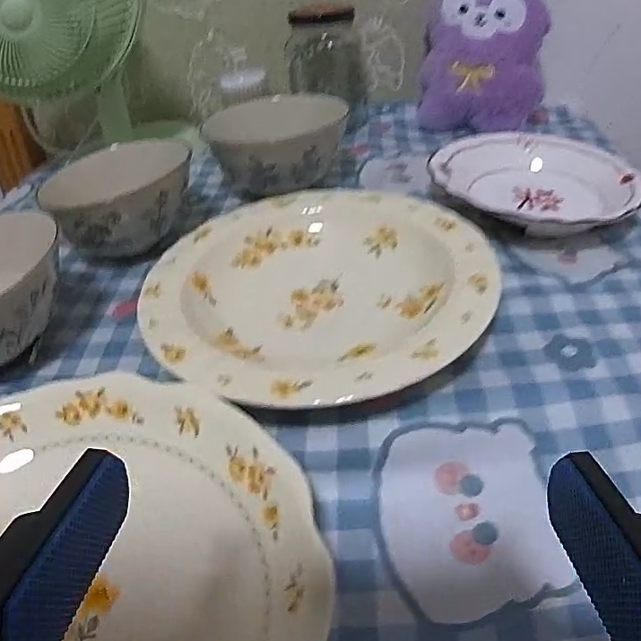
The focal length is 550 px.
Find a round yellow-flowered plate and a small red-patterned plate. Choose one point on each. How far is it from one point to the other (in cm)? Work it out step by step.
Round yellow-flowered plate: at (320, 298), depth ≈ 33.5 cm
Small red-patterned plate: at (540, 191), depth ≈ 43.3 cm
Offset across the image ≈ 20.1 cm
Depth offset = 43.3 - 33.5 = 9.8 cm
Distance = √(offset across the image² + depth offset²) = √(20.1² + 9.8²) = 22.4 cm
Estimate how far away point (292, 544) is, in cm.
18.0
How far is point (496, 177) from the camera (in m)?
0.456
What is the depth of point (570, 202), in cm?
41.5
